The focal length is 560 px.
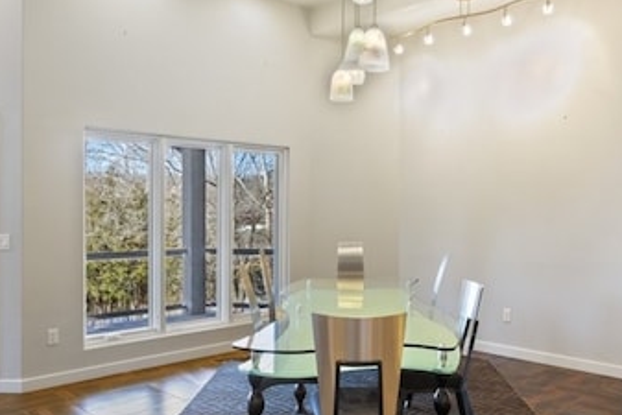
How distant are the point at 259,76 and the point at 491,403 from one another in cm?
373

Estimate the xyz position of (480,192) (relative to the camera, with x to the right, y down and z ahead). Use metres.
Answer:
(1.63, -0.14, 5.15)

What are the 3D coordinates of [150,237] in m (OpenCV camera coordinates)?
(-1.38, 0.27, 5.09)

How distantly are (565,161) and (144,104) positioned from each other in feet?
11.8

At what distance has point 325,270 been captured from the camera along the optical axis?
5940mm

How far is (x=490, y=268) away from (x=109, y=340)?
133 inches

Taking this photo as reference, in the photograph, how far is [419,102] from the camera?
5708mm

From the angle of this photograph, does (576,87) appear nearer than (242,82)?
Yes

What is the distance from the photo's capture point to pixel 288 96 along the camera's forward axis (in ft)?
19.1

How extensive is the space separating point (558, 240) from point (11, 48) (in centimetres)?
451

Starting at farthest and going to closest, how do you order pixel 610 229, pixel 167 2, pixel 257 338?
pixel 167 2
pixel 610 229
pixel 257 338

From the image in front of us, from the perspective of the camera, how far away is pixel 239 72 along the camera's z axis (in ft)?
18.0

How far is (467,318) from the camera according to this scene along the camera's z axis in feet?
9.59

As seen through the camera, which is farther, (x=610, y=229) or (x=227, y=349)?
(x=227, y=349)

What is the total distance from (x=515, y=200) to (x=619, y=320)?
4.41ft

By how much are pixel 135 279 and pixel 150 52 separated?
1.95 metres

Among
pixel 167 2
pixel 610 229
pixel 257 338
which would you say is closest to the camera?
pixel 257 338

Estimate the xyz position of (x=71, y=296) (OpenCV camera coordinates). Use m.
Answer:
(-1.84, 0.70, 4.58)

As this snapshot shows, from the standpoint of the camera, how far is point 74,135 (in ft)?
15.1

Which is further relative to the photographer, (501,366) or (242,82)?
(242,82)

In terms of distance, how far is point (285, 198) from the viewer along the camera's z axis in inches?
230

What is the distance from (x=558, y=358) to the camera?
4.50m

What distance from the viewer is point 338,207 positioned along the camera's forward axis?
19.6ft
